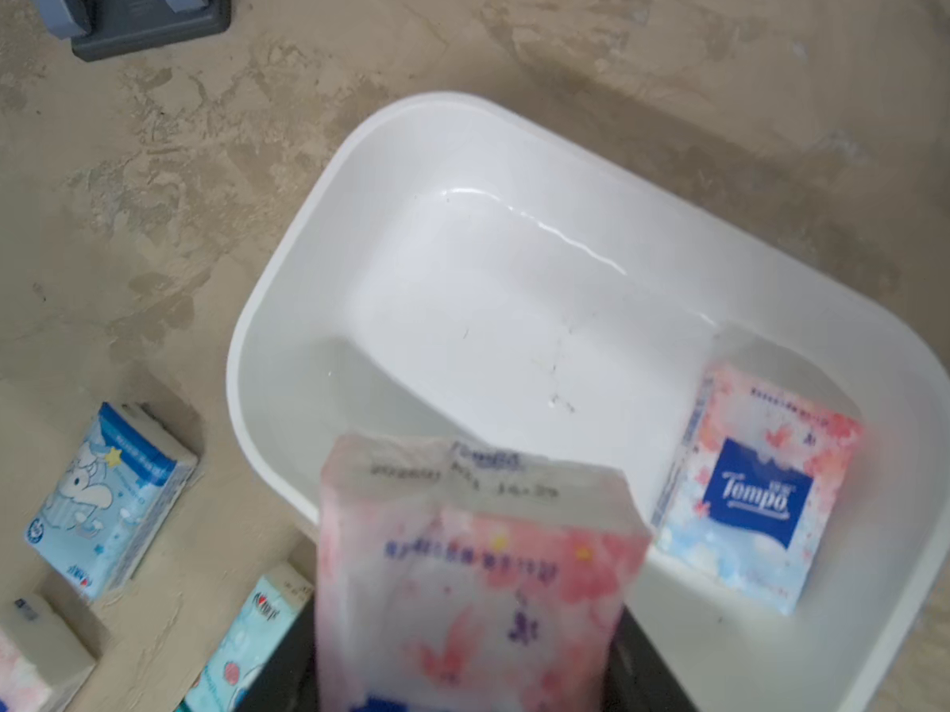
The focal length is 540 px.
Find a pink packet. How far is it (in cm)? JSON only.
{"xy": [480, 549], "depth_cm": 6.7}
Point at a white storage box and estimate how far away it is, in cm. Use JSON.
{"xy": [500, 295], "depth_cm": 26.4}
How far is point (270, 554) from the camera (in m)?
0.272
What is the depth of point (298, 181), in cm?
30.1
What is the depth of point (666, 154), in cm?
26.2
